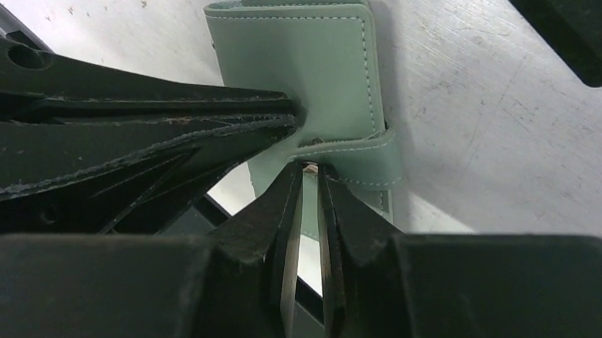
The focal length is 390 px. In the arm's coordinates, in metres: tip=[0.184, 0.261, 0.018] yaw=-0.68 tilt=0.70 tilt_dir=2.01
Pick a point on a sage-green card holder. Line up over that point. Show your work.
Sage-green card holder: at (306, 48)
Where the gripper would land: (309, 171)
Offset right in the image ≈ -0.007 m
Offset up in the image ≈ 0.046 m
Image right, in the arm's axes = (cos(yaw), sin(yaw)) = (cos(-0.68), sin(-0.68)) = (0.778, -0.629)
Image up, in the arm's axes = (-sin(yaw), cos(yaw)) = (0.629, 0.778)
Move = offset right × image right + offset up × image up = -0.007 × (0.778, -0.629) + 0.046 × (0.629, 0.778) = (0.023, 0.040) m
New position = tip + move = (0.184, 0.261) + (0.023, 0.040) = (0.207, 0.301) m
Distance to move = √(0.023² + 0.040²) = 0.046 m
Lined up already (within 0.02 m)? 0.046 ≥ 0.02, so no
